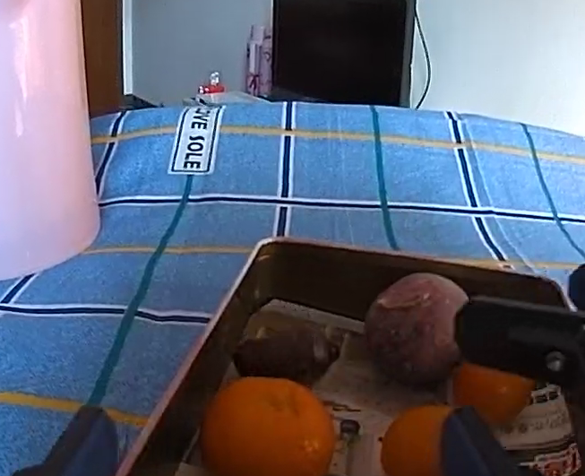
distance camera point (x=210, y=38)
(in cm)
Approx. 299.1 cm.

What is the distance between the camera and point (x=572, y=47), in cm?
Approx. 130.3 cm.

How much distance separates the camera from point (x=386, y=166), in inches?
Approx. 17.8 in.

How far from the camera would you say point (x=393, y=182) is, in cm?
Approx. 44.1 cm.

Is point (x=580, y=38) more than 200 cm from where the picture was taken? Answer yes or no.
No.

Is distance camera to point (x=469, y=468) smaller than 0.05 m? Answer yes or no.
No.

